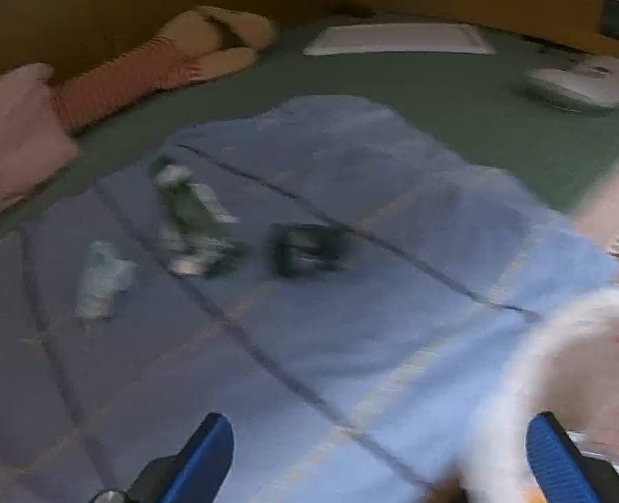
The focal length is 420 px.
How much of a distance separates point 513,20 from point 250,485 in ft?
4.752

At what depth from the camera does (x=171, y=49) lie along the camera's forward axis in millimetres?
1036

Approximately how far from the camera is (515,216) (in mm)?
407

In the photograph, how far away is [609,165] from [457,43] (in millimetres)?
713

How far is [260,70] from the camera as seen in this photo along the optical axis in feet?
3.335

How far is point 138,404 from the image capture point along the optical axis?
1.025ft

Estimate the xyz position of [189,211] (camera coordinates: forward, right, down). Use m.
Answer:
(0.406, -0.120, -0.041)

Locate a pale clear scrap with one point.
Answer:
(102, 281)

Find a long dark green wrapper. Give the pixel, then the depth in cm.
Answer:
[191,219], 40.7 cm

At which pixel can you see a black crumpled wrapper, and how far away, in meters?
(307, 250), 0.365 meters

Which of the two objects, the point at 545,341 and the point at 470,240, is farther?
the point at 470,240

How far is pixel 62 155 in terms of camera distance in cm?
78.8

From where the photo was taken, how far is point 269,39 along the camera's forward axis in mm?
1165

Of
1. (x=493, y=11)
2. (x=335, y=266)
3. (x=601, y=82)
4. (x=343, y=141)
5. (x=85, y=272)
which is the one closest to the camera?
(x=335, y=266)

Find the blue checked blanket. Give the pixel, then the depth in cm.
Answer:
(273, 386), 30.5 cm

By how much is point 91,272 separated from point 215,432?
0.403 metres

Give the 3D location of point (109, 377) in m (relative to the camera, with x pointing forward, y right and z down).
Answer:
(0.339, -0.186, 0.107)

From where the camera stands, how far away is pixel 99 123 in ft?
3.197

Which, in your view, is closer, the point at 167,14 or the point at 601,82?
the point at 601,82

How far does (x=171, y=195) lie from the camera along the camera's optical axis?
41.8cm

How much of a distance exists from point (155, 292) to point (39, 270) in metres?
0.235
